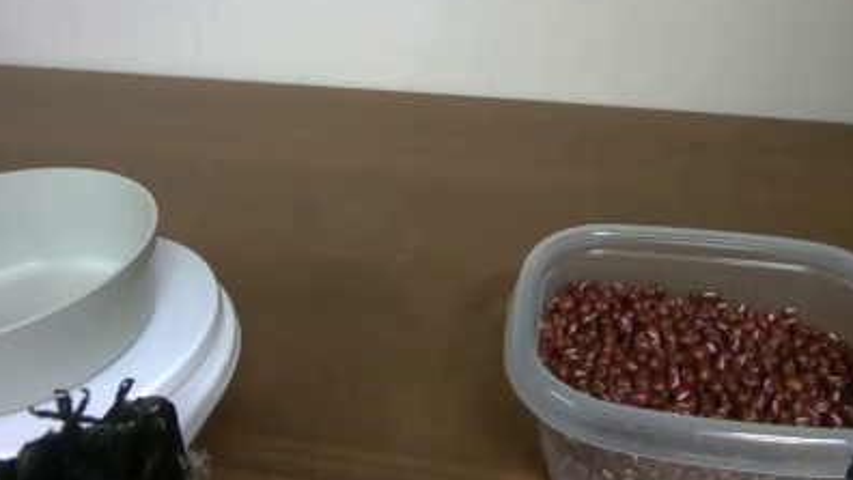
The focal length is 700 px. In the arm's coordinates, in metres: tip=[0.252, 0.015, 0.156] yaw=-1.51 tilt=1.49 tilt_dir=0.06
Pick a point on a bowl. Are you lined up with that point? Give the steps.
Bowl: pixel (1, 291)
Spot straight below the gripper: below the image
Offset right in the image ≈ -0.232 m
Offset up in the image ≈ 0.179 m
Image right, in the arm's axes = (cos(yaw), sin(yaw)) = (cos(-1.51), sin(-1.51)) = (0.061, -0.998)
Image up, in the arm's axes = (-sin(yaw), cos(yaw)) = (0.998, 0.061)
Move = offset right × image right + offset up × image up = -0.232 × (0.061, -0.998) + 0.179 × (0.998, 0.061) = (0.164, 0.242) m
Target = tip + move = (0.252, 0.015) + (0.164, 0.242) = (0.416, 0.257) m
Distance to move = √(0.164² + 0.242²) = 0.292 m
Lined up (within 0.02 m)? 0.292 ≥ 0.02, so no
